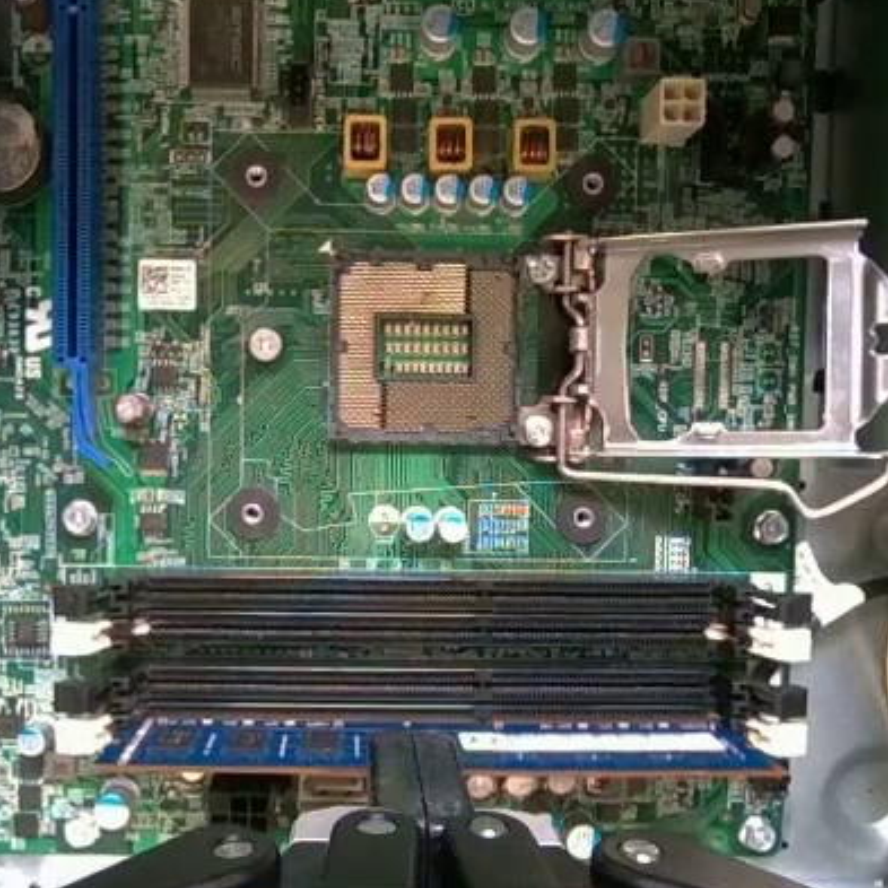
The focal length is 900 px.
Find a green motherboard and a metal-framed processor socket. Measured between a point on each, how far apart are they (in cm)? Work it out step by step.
Green motherboard: pixel (281, 430), depth ≈ 20.2 cm
Metal-framed processor socket: pixel (414, 344), depth ≈ 20.0 cm
Offset across the image ≈ 3.5 cm
Depth offset = 20.2 - 20.0 = 0.2 cm
Straight-line distance = √(offset across the image² + depth offset²) = √(3.5² + 0.2²) = 3.5 cm
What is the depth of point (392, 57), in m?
0.197
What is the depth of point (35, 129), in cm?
19.3
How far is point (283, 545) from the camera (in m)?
0.203
